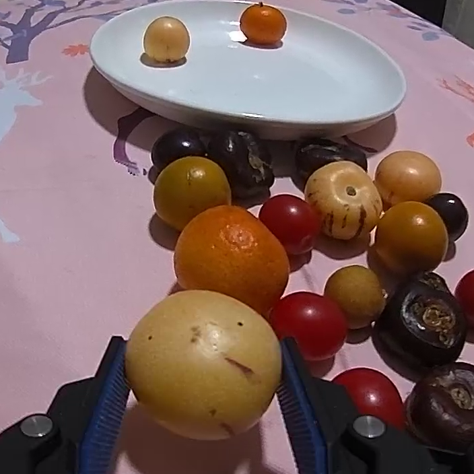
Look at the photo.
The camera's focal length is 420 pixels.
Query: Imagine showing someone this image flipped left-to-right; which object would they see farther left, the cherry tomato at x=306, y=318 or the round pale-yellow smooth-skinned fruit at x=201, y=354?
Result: The cherry tomato.
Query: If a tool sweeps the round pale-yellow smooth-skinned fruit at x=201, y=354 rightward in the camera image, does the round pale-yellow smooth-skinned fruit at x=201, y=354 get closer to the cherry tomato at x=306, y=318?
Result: Yes.
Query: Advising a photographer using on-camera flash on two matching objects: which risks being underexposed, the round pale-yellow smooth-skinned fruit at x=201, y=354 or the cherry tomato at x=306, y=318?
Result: The cherry tomato.
